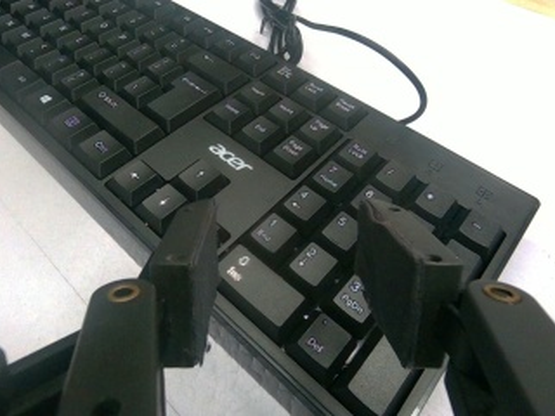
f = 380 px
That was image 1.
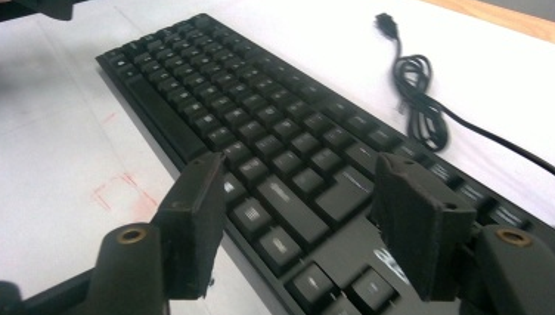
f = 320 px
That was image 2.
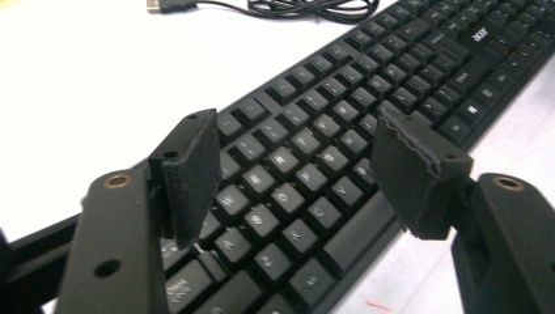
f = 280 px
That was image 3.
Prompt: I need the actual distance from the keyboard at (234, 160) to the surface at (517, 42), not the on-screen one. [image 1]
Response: Approximately 257 mm

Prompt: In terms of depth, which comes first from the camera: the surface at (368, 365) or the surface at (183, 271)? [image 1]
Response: The surface at (183, 271)

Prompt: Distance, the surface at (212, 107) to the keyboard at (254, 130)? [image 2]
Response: Approximately 45 mm

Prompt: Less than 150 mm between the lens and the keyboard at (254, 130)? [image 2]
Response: Nope

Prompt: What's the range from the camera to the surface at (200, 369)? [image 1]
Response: Approximately 129 mm

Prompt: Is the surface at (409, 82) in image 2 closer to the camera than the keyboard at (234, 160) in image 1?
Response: Nope

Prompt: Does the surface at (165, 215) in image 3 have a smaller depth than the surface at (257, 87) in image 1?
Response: Yep

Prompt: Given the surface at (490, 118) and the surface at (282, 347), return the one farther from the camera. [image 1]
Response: The surface at (490, 118)

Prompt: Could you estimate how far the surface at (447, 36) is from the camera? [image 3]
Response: Approximately 233 mm

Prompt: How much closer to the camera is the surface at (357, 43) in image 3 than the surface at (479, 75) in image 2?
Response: 66 mm

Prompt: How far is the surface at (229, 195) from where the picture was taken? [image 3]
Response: Approximately 153 mm

